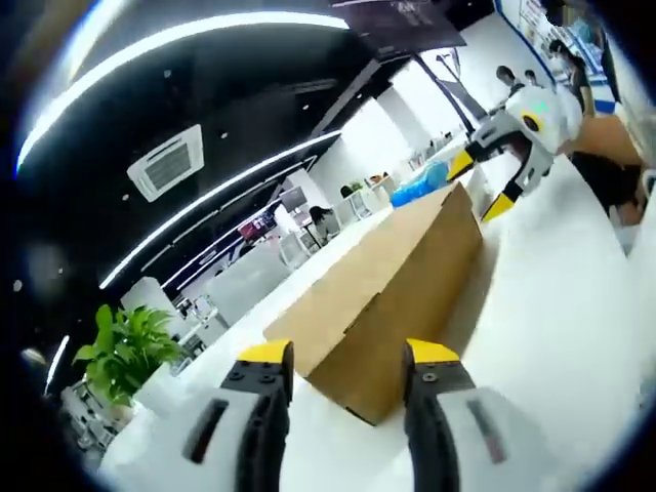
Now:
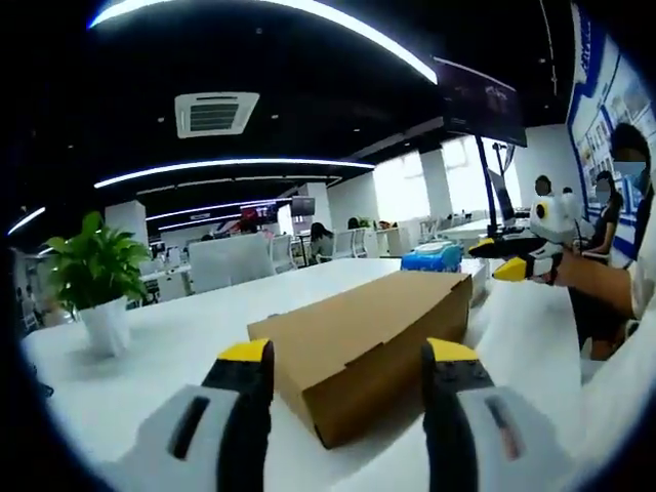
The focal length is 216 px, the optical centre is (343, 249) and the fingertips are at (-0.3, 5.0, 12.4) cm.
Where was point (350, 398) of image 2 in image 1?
[370, 363]
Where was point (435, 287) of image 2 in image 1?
[427, 210]
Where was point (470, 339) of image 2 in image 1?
[489, 253]
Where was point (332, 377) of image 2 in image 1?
[337, 348]
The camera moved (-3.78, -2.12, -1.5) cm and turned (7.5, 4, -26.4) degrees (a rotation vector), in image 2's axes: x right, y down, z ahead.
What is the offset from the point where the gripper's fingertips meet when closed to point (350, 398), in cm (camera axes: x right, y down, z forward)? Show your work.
Same point in image 1: (370, 363)
Lens distortion: significant, but it mostly cancels in the depth
With the camera's turn undone = (370, 363) rotated by (-7.5, -4, 26.4) degrees = (292, 398)
Parallax in x = 292 - 350 = -58 px
Pixels from centre = 292 - 343 = -51 px
Depth = (focal length · move right - pixels from centre · move ahead) / parallax = (216 · (-3.78) - (-51) · (-1.5)) / (-58) = (-816.48 - 76.5) / (-58) = -892.98 / (-58) = 15.4 cm
Right of the camera ≈ 0.6 cm
Down from the camera ≈ 12.8 cm
From the fingertips = (right, down, depth) - fingertips = (0.6, 12.8, 15.4) - (-0.3, 5.0, 12.4) = (0.9, 7.8, 3.0) cm
Would the fingertips close on that exact spot? no
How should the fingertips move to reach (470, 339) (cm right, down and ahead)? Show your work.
Same point in image 1: (489, 253)
Lens distortion: too large to triangulate
Estimated depth ≈ 27.3 cm
Right of the camera ≈ 19.9 cm
Down from the camera ≈ 14.1 cm
From the fingertips = (right, down, depth) - fingertips = (19.9, 14.1, 27.3) - (-0.3, 5.0, 12.4) = (20.2, 9.1, 14.9) cm
Would the fingertips close on that exact spot? no
